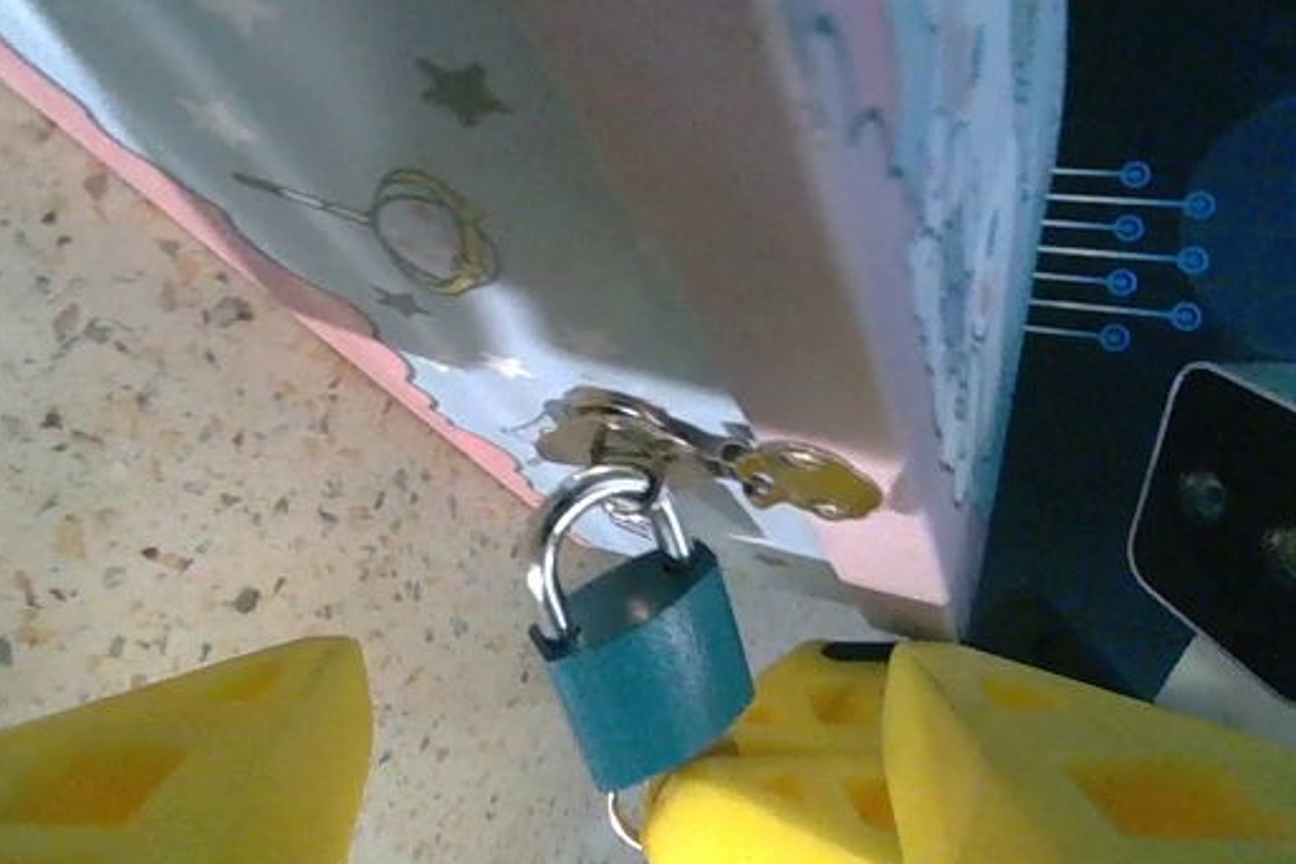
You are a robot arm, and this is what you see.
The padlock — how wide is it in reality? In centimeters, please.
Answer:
About 2.4 centimetres.
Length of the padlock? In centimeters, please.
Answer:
About 3.9 centimetres.
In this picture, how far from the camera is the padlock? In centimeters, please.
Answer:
I'd estimate 11.7 centimetres.
